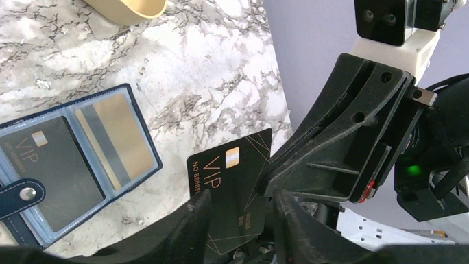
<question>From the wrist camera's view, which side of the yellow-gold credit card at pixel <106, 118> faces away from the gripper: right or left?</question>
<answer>Left</answer>
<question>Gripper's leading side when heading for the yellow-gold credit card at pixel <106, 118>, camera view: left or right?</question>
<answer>Left</answer>
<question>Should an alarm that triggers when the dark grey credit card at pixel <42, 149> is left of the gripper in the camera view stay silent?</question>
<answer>No</answer>
